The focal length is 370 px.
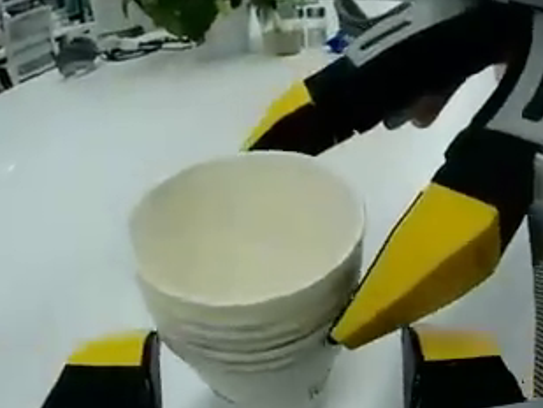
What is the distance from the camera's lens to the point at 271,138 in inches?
6.10

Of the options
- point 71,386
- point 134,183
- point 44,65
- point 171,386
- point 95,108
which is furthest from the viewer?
point 44,65

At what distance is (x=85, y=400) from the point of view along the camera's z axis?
0.069m

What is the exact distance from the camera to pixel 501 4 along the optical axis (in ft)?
0.367

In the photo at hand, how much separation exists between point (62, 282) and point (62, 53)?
806 mm

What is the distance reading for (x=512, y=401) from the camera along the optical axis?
2.39 inches

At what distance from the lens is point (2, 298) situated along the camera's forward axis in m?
0.235

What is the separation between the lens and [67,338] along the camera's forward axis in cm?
20.8

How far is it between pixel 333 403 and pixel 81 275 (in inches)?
7.92

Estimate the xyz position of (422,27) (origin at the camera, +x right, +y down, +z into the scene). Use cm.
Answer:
(6.5, -7.4, 13.6)

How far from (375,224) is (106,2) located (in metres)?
1.510

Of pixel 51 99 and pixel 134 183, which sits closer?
pixel 134 183

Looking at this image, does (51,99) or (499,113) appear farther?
(51,99)

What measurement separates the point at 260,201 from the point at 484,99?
0.489m

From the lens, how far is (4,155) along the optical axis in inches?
18.14

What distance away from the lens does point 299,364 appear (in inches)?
4.25

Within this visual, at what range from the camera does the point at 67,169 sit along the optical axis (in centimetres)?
40.1

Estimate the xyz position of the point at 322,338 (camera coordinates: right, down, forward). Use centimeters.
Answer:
(1.5, 4.0, 10.5)

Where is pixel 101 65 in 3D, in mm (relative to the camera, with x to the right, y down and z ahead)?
(-470, -364, 888)

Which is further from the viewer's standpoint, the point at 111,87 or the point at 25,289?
the point at 111,87

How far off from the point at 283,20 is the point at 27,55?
106.44 inches

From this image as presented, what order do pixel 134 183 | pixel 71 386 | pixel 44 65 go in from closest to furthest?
pixel 71 386 → pixel 134 183 → pixel 44 65

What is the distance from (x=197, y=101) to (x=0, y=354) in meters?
0.449
